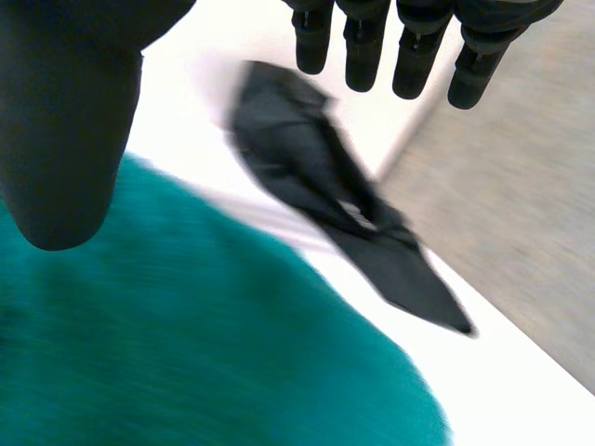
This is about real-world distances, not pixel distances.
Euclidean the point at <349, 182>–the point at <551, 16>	549mm
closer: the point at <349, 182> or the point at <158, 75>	The point at <349, 182>
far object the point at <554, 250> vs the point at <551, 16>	The point at <551, 16>
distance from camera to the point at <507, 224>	639mm
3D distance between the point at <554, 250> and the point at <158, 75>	699mm
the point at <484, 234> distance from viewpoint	665mm
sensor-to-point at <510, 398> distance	336mm
